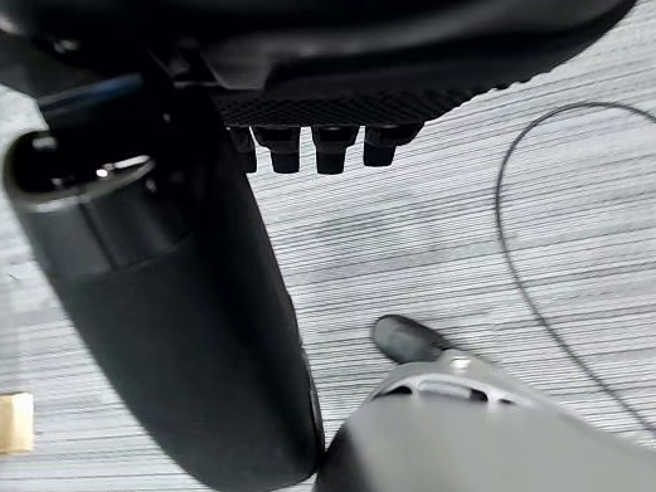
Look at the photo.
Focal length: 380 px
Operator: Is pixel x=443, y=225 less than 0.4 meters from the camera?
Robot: no
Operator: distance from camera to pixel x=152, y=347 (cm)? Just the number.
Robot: 6.1
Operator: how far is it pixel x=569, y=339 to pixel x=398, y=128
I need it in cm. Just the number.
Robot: 58.2
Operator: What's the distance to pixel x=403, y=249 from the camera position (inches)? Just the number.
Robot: 24.5
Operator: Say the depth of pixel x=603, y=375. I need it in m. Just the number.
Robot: 0.549
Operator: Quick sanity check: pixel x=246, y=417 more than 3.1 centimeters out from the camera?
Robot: yes
